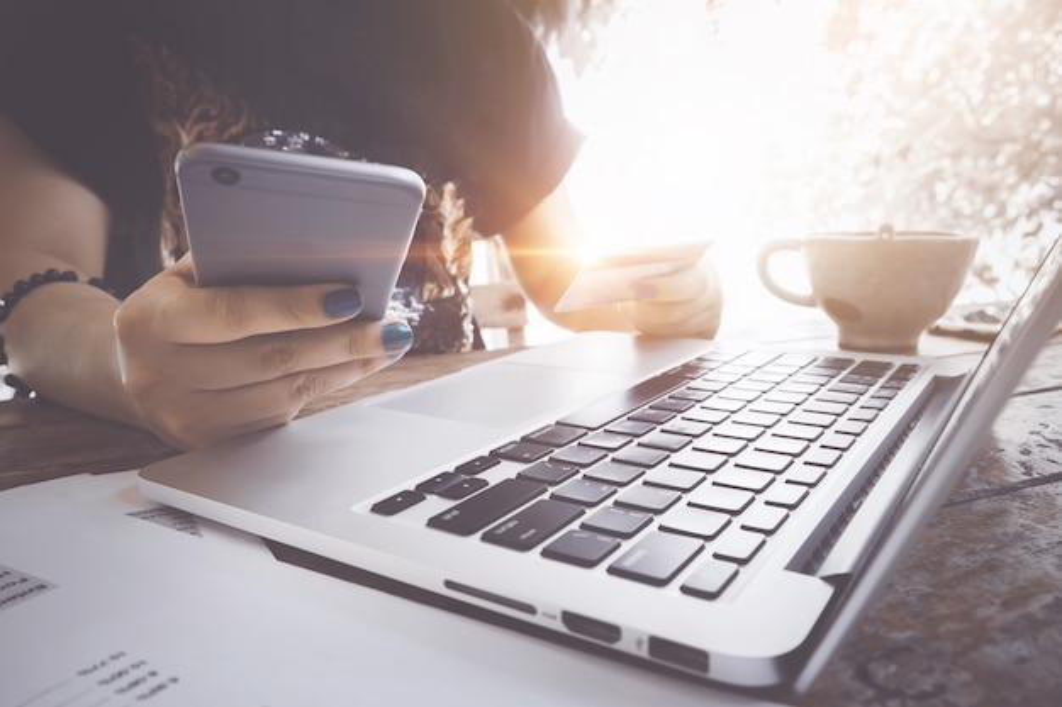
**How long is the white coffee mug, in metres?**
0.112 m

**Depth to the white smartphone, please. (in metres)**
0.287 m

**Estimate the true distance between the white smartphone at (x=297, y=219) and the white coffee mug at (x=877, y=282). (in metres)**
0.327 m

